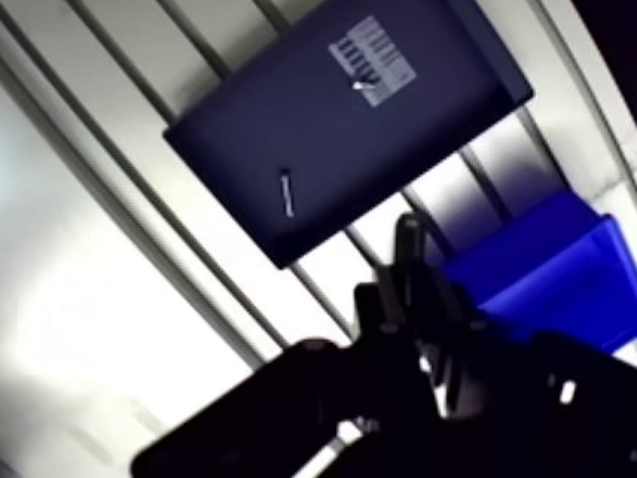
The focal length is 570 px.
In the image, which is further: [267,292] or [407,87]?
[267,292]

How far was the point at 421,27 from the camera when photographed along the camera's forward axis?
0.347m

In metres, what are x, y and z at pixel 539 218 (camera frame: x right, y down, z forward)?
(0.157, -0.014, 0.384)

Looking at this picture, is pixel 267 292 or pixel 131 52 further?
pixel 267 292

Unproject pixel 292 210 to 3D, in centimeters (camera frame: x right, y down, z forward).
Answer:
(-1.8, -2.0, 39.8)

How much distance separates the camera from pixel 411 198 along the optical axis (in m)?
0.407

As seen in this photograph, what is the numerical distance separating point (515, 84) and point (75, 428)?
47.8cm

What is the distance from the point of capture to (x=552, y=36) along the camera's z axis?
356 millimetres

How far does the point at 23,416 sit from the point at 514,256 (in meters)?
0.467

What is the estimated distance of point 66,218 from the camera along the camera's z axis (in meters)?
0.401

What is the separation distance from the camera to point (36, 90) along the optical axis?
37.1 centimetres

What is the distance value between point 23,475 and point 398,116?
0.531 meters

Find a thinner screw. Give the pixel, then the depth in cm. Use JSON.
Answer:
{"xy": [286, 192], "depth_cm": 39.0}

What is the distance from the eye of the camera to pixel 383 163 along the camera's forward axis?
1.262ft

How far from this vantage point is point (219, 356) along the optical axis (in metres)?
0.447

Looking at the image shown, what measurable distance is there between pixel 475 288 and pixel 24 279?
0.350 meters

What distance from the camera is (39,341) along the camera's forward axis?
0.450m

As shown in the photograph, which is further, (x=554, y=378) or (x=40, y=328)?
(x=40, y=328)
